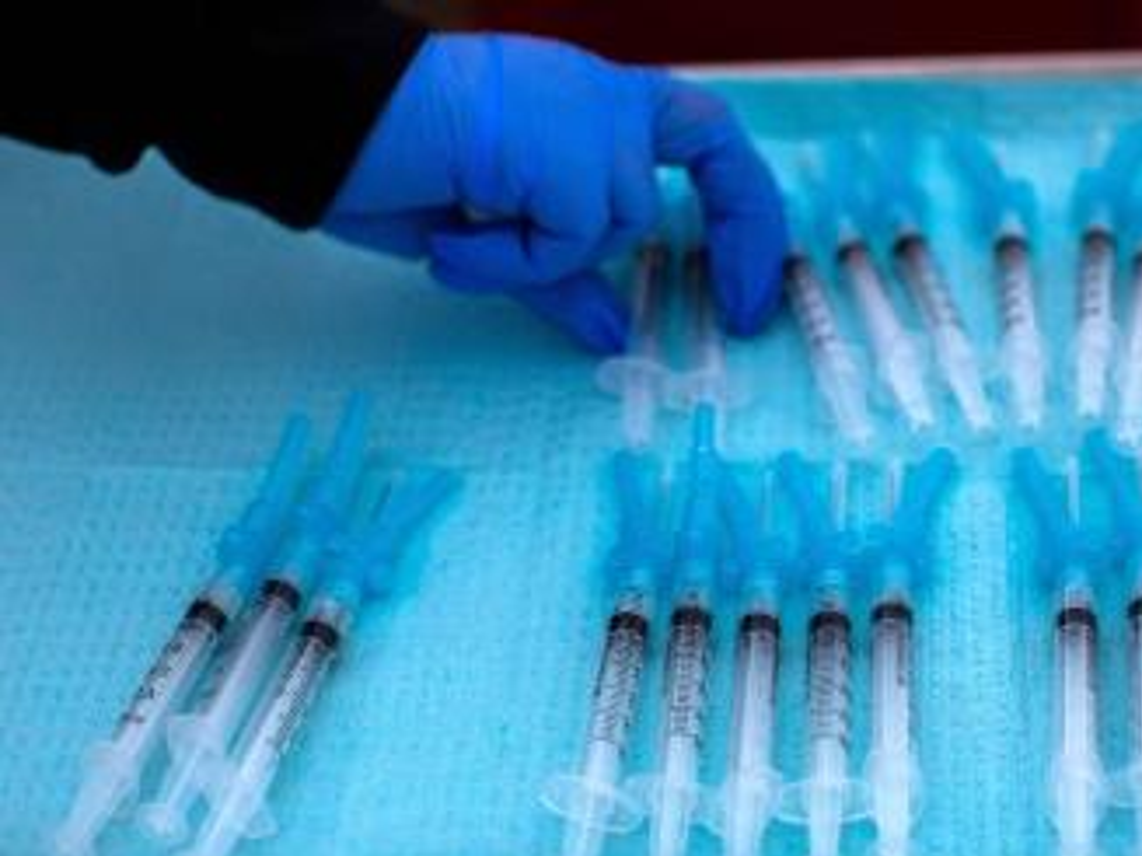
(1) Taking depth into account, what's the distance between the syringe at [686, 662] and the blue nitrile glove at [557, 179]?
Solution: Just about 14.8 cm.
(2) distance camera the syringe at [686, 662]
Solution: Looks like 73.0 cm.
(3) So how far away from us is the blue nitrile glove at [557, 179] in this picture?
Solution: Somewhere near 79.3 cm.
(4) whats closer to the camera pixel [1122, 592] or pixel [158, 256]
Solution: That's pixel [1122, 592].
